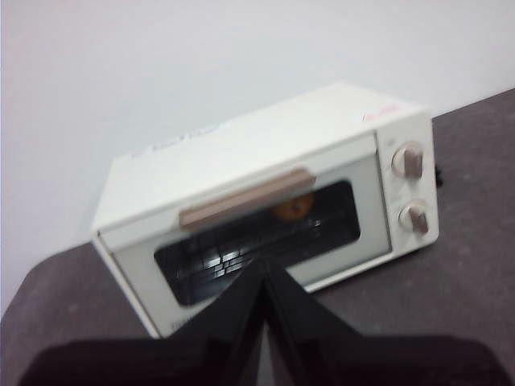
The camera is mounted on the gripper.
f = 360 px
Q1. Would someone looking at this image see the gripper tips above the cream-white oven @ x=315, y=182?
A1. no

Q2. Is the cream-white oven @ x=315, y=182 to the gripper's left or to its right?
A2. right

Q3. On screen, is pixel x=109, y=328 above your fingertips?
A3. no

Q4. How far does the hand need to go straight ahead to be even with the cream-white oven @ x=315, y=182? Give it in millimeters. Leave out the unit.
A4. 257

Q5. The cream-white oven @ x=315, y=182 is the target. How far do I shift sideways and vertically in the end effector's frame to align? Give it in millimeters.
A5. 54 to the right and 52 down

